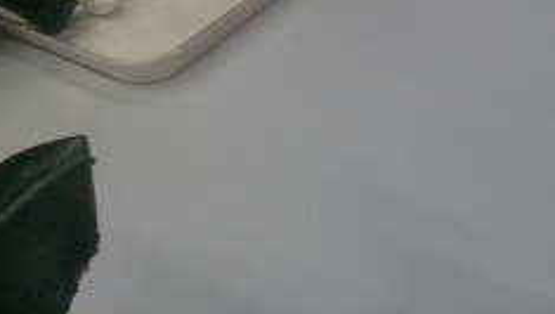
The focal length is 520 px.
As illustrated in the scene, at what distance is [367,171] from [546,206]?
7.2cm

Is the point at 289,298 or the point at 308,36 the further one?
the point at 308,36

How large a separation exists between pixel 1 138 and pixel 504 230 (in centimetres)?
22.5

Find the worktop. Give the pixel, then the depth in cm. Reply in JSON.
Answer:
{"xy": [454, 57], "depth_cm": 27.7}

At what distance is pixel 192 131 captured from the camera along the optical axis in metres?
0.243

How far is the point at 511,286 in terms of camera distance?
0.585ft

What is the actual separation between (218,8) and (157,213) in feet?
0.539

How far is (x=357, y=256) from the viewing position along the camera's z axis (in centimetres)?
19.0

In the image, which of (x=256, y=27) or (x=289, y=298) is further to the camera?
(x=256, y=27)

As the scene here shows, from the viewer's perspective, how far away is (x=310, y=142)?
0.234m

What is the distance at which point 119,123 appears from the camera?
24.8 centimetres

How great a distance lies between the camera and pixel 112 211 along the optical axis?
0.689ft

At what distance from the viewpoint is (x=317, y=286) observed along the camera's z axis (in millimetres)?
182

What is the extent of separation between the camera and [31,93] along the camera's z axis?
10.57 inches

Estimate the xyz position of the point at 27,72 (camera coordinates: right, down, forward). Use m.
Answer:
(-0.137, -0.047, 0.283)

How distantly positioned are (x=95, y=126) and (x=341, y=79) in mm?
125

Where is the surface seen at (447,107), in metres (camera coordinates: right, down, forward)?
(0.083, -0.024, 0.247)

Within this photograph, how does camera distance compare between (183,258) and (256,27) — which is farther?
(256,27)
